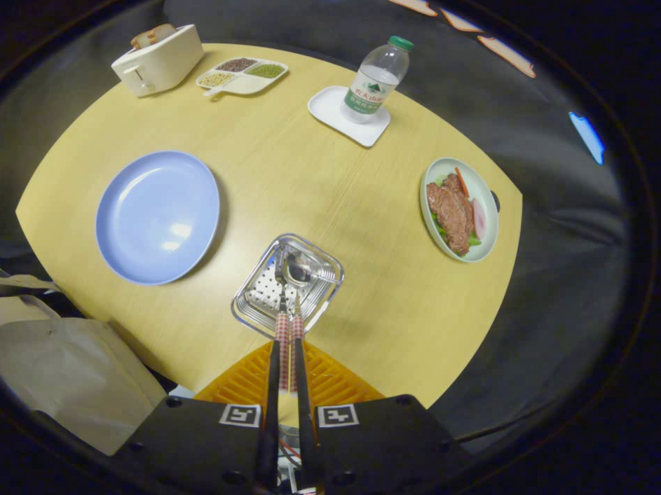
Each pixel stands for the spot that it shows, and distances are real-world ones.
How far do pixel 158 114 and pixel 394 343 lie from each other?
634 mm

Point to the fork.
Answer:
(282, 323)

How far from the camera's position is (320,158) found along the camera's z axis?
327mm

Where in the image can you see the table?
[290, 183]

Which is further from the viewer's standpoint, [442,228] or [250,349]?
[442,228]

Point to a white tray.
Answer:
(332, 113)

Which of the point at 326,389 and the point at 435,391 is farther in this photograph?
the point at 435,391

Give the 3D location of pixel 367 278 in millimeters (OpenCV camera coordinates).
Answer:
(54, 50, 326)

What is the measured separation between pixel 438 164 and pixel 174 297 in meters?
0.491

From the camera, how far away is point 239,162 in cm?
29.9

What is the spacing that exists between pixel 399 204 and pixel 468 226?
0.423 feet

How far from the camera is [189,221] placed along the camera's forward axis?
27.1 centimetres

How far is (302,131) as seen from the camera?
1.066 ft

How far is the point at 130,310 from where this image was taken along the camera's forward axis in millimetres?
242

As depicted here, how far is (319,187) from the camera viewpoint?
1.060 ft

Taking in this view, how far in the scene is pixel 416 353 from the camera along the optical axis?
0.337 meters

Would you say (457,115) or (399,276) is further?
(457,115)

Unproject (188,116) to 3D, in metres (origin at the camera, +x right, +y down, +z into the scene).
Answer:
(-0.236, -0.273, 0.282)

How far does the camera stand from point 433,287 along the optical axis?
0.349 meters

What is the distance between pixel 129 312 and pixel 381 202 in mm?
447
